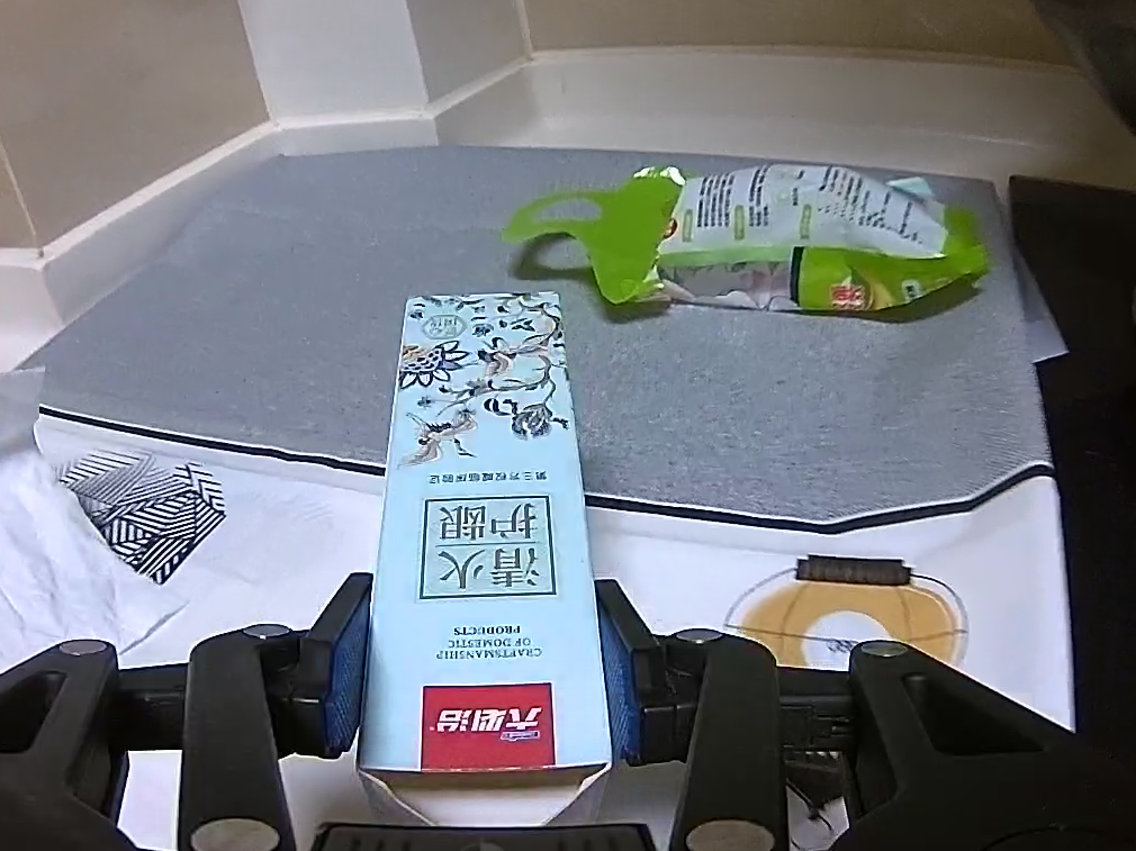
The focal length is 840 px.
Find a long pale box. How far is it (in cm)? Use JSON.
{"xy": [481, 480], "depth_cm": 14.8}
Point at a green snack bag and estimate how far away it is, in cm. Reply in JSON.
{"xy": [753, 243], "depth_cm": 33.2}
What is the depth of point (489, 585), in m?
0.13
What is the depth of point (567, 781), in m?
0.11
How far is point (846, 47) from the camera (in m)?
0.51
